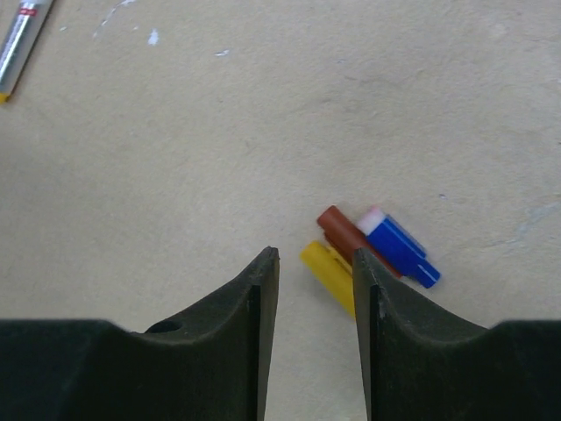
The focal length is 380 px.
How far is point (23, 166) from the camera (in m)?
0.21
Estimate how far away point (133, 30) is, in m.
0.18
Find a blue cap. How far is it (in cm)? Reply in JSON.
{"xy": [390, 240], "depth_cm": 15.4}
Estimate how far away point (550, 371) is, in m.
0.03
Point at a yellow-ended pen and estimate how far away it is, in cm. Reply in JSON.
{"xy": [29, 19], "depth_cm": 18.9}
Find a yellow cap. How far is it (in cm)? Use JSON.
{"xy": [331, 272], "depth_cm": 16.6}
